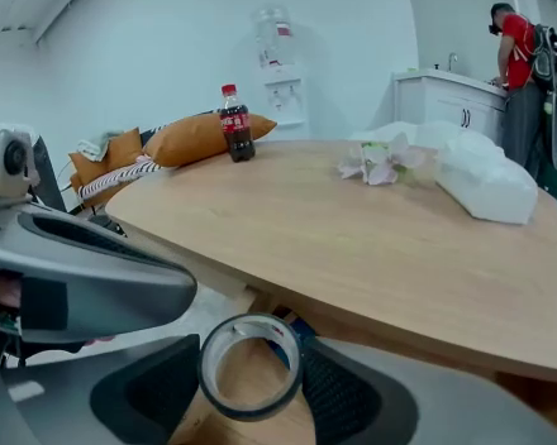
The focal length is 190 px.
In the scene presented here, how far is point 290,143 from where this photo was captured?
527 mm

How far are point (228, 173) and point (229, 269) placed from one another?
0.24 metres

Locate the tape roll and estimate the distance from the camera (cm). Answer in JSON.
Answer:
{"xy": [251, 367], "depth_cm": 15.9}

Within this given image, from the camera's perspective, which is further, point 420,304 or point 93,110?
point 93,110

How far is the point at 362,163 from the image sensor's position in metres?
0.24

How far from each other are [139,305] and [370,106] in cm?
187.4

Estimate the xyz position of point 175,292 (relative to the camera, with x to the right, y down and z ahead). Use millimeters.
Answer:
(-46, 32, 75)

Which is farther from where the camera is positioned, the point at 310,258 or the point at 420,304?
the point at 310,258

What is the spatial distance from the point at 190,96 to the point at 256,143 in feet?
4.80

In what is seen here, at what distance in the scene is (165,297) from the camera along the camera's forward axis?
7.1 cm

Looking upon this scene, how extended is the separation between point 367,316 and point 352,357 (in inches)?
1.56

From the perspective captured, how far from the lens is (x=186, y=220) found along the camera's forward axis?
8.20 inches

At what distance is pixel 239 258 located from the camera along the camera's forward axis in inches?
5.65

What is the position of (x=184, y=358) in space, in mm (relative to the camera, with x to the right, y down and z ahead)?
(-40, 59, 65)

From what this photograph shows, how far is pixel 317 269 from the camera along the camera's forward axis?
0.13 meters

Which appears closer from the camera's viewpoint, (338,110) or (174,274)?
(174,274)

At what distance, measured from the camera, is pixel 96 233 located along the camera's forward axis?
7.6 centimetres

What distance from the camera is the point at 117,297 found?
0.177ft
